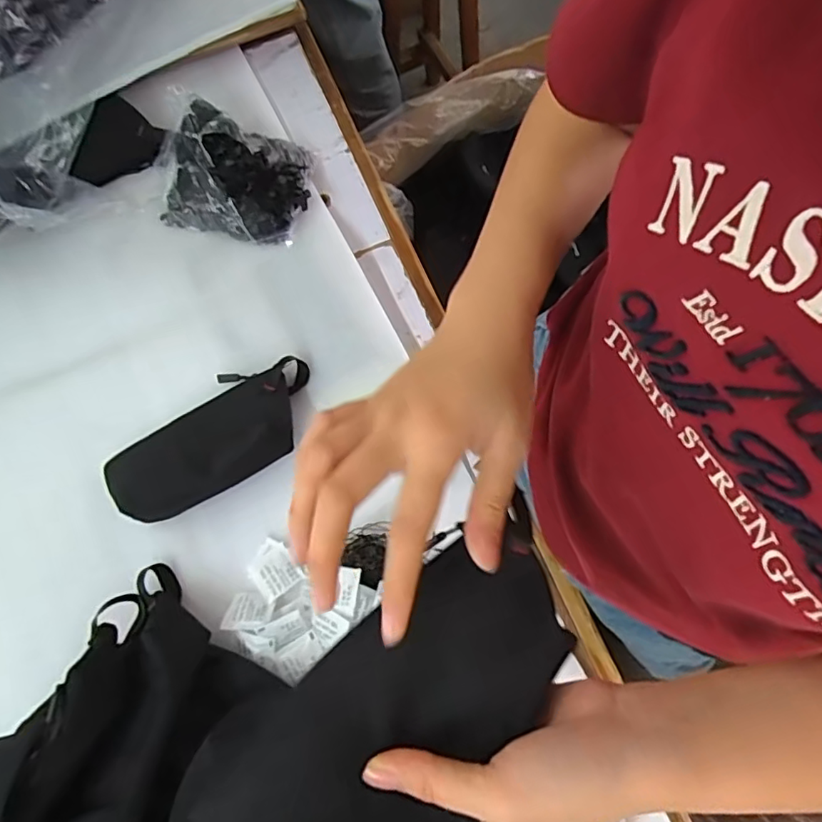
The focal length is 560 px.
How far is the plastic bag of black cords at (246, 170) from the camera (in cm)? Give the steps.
Endpoints: (160, 163), (310, 199)
Physical size ≈ 16.4 cm
Size in pixels = √((310 - 160)² + (199 - 163)²) = 154 px
Distance from the camera = focal length × physical size / size in pixels = 560 × 16.4 / 154 = 59.6 cm
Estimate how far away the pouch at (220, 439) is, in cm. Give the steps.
Endpoints: (109, 494), (310, 375)
Physical size ≈ 22.4 cm
Size in pixels = √((310 - 109)² + (494 - 375)²) = 234 px
Distance from the camera = focal length × physical size / size in pixels = 560 × 22.4 / 234 = 53.6 cm
